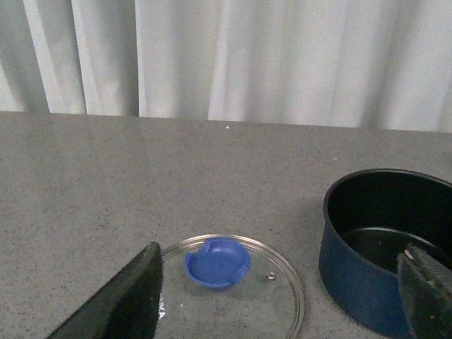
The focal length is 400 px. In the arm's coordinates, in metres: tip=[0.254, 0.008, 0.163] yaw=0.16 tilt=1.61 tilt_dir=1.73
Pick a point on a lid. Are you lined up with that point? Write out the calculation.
Lid: pixel (233, 320)
Going straight down, the gripper lands: below the image
Offset right in the image ≈ -0.008 m
Offset up in the image ≈ 0.182 m
Image right, in the arm's axes = (cos(yaw), sin(yaw)) = (cos(0.16), sin(0.16)) = (0.987, 0.159)
Image up, in the arm's axes = (-sin(yaw), cos(yaw)) = (-0.159, 0.987)
Move = offset right × image right + offset up × image up = -0.008 × (0.987, 0.159) + 0.182 × (-0.159, 0.987) = (-0.037, 0.178) m
Target = tip + move = (0.254, 0.008) + (-0.037, 0.178) = (0.217, 0.186) m
Length of the move = √((-0.037)² + 0.178²) = 0.182 m
Lined up (within 0.02 m)? 0.182 ≥ 0.02, so no
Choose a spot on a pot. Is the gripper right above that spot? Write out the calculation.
Pot: pixel (352, 275)
Going straight down, the gripper lands: below the image
Offset right in the image ≈ 0.092 m
Offset up in the image ≈ 0.182 m
Image right, in the arm's axes = (cos(yaw), sin(yaw)) = (cos(0.16), sin(0.16)) = (0.987, 0.159)
Image up, in the arm's axes = (-sin(yaw), cos(yaw)) = (-0.159, 0.987)
Move = offset right × image right + offset up × image up = 0.092 × (0.987, 0.159) + 0.182 × (-0.159, 0.987) = (0.062, 0.194) m
Target = tip + move = (0.254, 0.008) + (0.062, 0.194) = (0.316, 0.202) m
Length of the move = √(0.062² + 0.194²) = 0.204 m
Lined up (within 0.02 m)? 0.204 ≥ 0.02, so no
